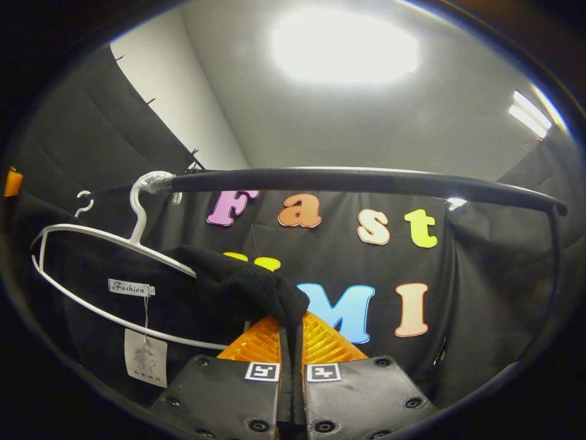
### Who is nearer to the camera, the black garment @ (x=243, y=293) or point (x=403, y=167)?
The black garment @ (x=243, y=293).

### Tell me the distance from the viewpoint to point (x=278, y=77).
1.53 meters.

### Let me check the distance from point (x=340, y=120) to the black garment @ (x=243, y=293).
2.36 meters.

### Tell me how far it is between point (x=154, y=205) and point (x=403, y=167).
2.83 meters.

### Give me the depth of point (x=154, y=205).
1.02 meters.

### Please compute the straight-line distance between point (x=164, y=268) and point (x=278, y=77).
2.21 meters.

### how far away is point (x=340, y=120) from the camera in this shot
1.96 meters.

### which of point (x=231, y=131) and point (x=373, y=210) does the camera see from farther away
Point (x=231, y=131).

